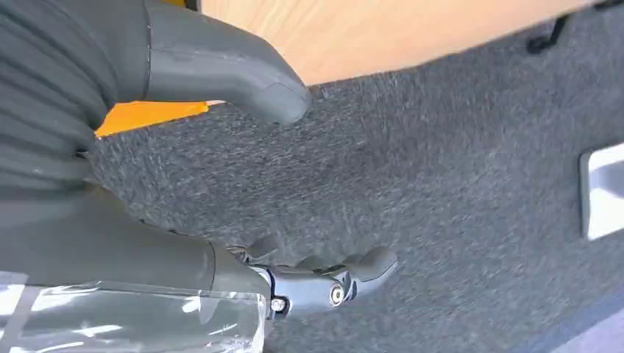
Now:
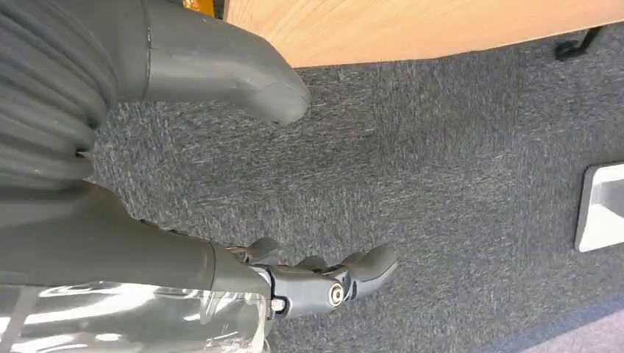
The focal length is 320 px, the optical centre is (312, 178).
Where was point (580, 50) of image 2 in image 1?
[551, 42]
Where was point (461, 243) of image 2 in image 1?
[469, 245]
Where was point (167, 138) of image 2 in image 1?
[161, 174]
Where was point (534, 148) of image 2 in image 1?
[525, 142]
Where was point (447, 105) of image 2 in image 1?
[433, 110]
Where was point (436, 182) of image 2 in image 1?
[434, 186]
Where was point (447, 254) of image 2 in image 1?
[457, 258]
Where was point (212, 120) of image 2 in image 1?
[204, 152]
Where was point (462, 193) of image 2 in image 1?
[461, 194]
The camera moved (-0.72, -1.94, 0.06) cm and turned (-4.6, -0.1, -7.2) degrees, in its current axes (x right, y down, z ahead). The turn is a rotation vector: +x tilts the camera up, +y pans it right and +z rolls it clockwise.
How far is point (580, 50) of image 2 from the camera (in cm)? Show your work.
In image 1: (551, 42)
Lens distortion: small
With the camera's turn undone = (551, 42) rotated by (4.6, 0.1, 7.2) degrees = (578, 43)
Parallax in y = 43 − 50 = -7 px, too small to triangulate
Estimated depth ≈ 98.9 cm
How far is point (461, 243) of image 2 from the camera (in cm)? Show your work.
In image 1: (469, 245)
Lens distortion: small
With the camera's turn undone = (469, 245) rotated by (4.6, 0.1, 7.2) degrees = (459, 237)
Parallax in y = 237 − 243 = -6 px, too small to triangulate
Estimated depth ≈ 110.3 cm
